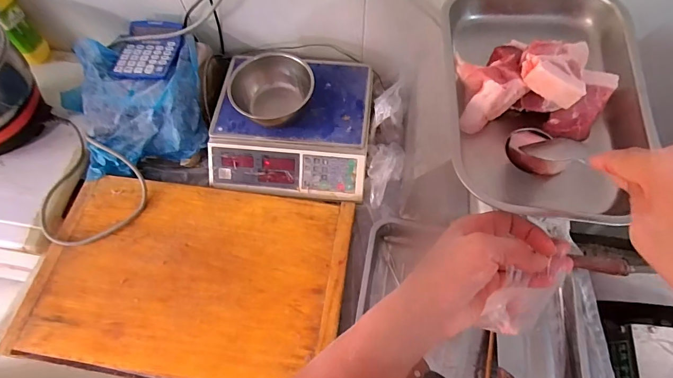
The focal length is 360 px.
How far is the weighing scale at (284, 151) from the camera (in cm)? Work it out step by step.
Endpoints: (209, 128), (368, 128)
True span ~ 34.1 cm
Apparent span = 368 - 209 = 159 px
Depth = focal length * true span / apparent span = 360 * 34.1 / 159 = 77.2 cm
